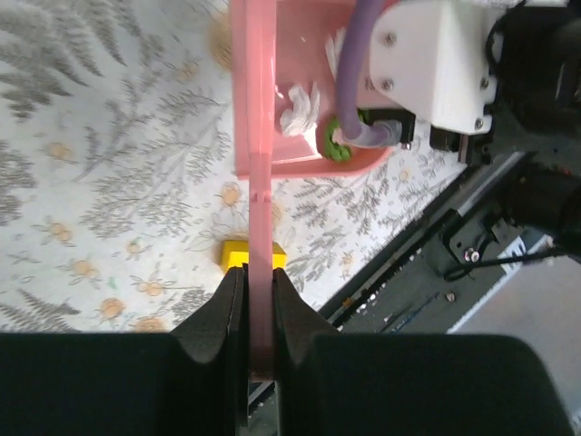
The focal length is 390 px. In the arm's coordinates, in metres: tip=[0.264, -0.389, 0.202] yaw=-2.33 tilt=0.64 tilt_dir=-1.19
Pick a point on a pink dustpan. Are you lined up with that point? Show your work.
Pink dustpan: pixel (310, 20)
Where the gripper would land if it went straight down: (194, 181)
Error right in the picture: about 0.091 m
Error up in the picture: about 0.122 m
Picture right, in the arm's axes = (cos(yaw), sin(yaw)) = (cos(-2.33), sin(-2.33)) = (-0.688, -0.725)
Picture up, in the arm's axes = (-sin(yaw), cos(yaw)) = (0.725, -0.688)
Move = error right * picture right + error up * picture up = 0.091 * (-0.688, -0.725) + 0.122 * (0.725, -0.688) = (0.026, -0.150) m
Goal = tip + move = (0.264, -0.389) + (0.026, -0.150) = (0.290, -0.539) m
Length of the move = sqrt(0.026^2 + (-0.150)^2) = 0.152 m
Lined up (within 0.02 m)? 0.152 >= 0.02, so no
